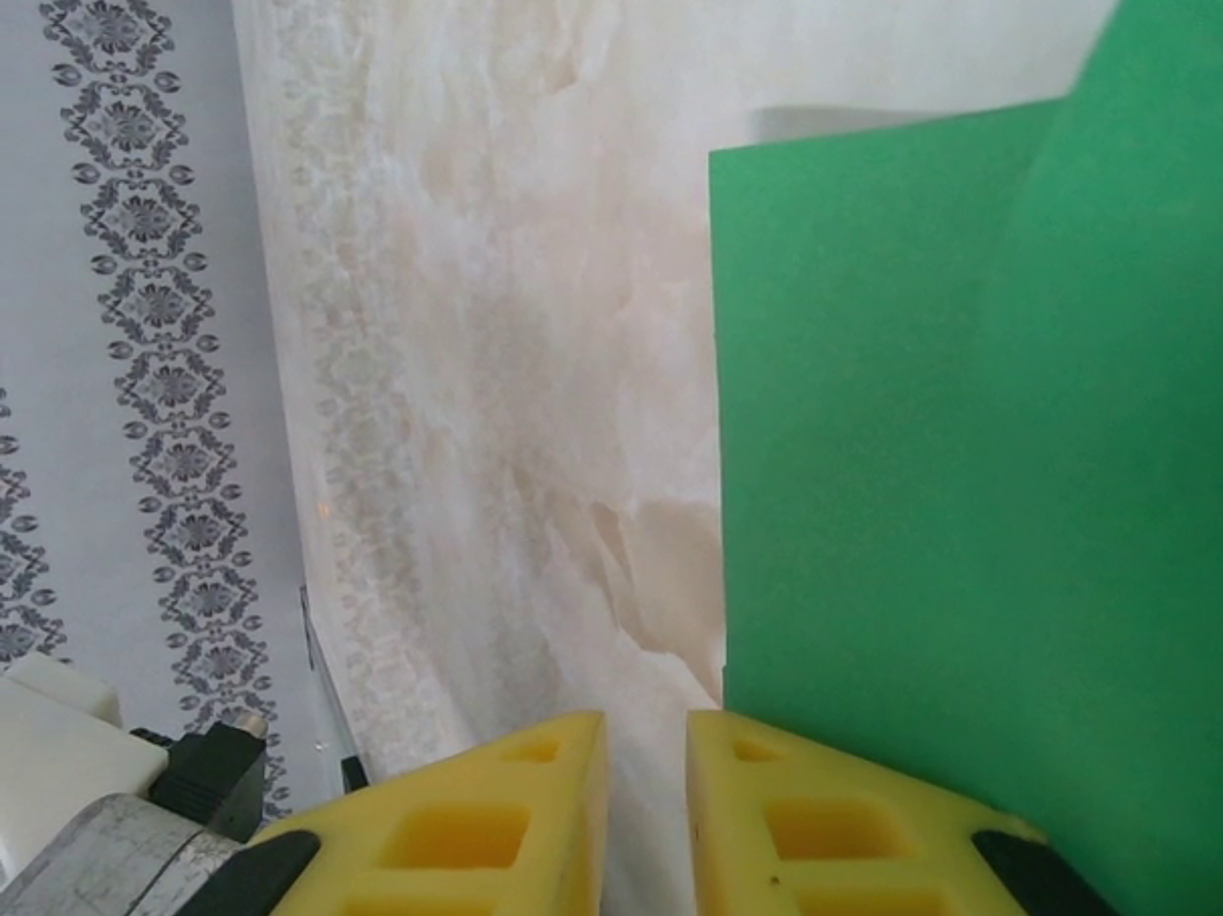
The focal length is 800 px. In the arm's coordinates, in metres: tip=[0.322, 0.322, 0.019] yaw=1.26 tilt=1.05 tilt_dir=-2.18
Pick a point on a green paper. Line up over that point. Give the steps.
Green paper: at (1006, 327)
Where the gripper would land: (732, 720)
Offset right in the image ≈ 0.035 m
Offset up in the image ≈ 0.050 m
Image right, in the arm's axes = (cos(yaw), sin(yaw)) = (cos(1.26), sin(1.26)) = (0.306, 0.952)
Image up, in the arm's axes = (-sin(yaw), cos(yaw)) = (-0.952, 0.306)
Move = offset right × image right + offset up × image up = 0.035 × (0.306, 0.952) + 0.050 × (-0.952, 0.306) = (-0.037, 0.049) m
New position = tip + move = (0.322, 0.322) + (-0.037, 0.049) = (0.285, 0.371) m
Distance to move = √((-0.037)² + 0.049²) = 0.061 m
Lined up before moving (within 0.02 m)? 0.061 ≥ 0.02, so no
